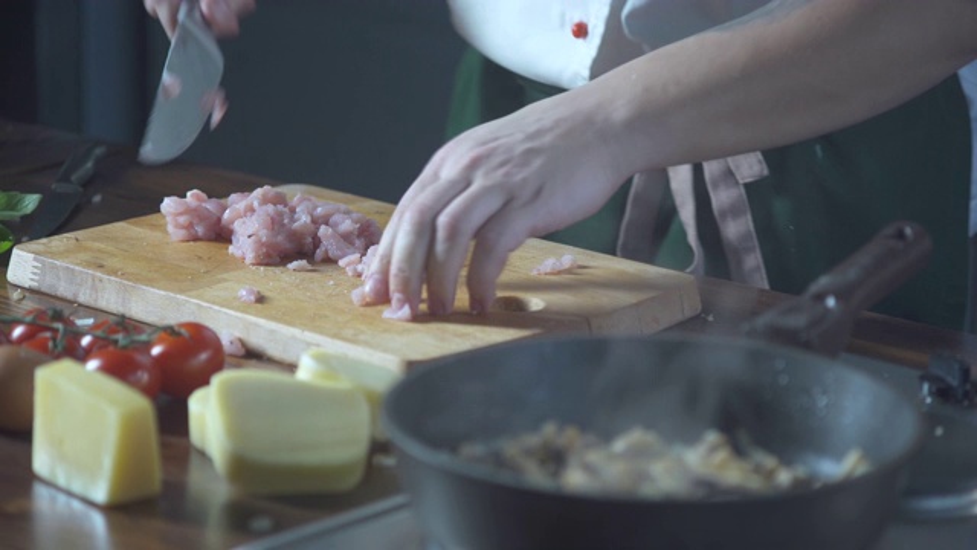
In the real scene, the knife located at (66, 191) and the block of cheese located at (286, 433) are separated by 1.8 ft, point to point.
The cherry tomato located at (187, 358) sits 3.9 ft from the camera.
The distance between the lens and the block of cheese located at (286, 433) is 3.5 ft.
